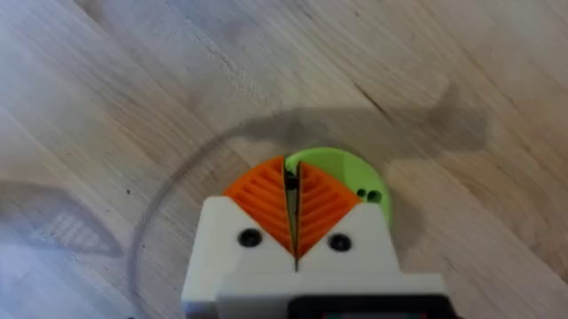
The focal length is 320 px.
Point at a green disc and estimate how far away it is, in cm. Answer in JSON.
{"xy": [356, 173], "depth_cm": 20.5}
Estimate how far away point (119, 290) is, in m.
0.239
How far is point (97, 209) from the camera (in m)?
0.235
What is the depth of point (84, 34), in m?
0.225
